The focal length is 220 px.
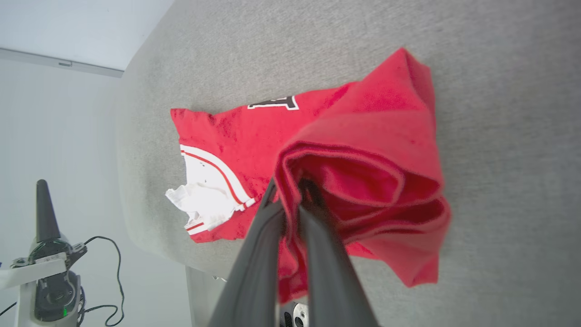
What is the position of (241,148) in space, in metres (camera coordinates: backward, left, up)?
(-0.250, 0.055, 0.014)

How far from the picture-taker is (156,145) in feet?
1.39

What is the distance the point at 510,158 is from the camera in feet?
0.43

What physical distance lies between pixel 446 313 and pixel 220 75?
335 mm

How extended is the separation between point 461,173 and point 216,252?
321mm

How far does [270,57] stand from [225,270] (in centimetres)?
29.4

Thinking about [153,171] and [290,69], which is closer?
[290,69]

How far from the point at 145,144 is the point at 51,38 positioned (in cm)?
58.6

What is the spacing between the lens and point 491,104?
5.23 inches

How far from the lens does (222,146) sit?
267mm

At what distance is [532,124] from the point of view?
0.401 feet

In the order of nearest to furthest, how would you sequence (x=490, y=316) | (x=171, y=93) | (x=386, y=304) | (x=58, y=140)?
(x=490, y=316) < (x=386, y=304) < (x=171, y=93) < (x=58, y=140)

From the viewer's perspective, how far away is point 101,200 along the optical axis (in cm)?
78.5

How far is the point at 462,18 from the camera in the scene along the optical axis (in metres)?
0.14

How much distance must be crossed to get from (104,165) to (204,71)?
769 mm

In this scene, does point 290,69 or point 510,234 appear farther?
point 290,69

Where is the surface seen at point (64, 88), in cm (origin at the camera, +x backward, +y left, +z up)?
(-74.5, 79.5, 25.6)

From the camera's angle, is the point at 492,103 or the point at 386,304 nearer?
the point at 492,103

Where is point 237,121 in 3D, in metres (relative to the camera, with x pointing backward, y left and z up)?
(-0.254, 0.060, 0.046)

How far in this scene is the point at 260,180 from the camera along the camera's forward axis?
240 millimetres

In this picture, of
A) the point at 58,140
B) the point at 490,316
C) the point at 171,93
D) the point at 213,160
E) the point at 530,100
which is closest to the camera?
the point at 530,100

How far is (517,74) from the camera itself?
124 mm

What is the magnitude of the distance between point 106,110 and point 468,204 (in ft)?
3.62
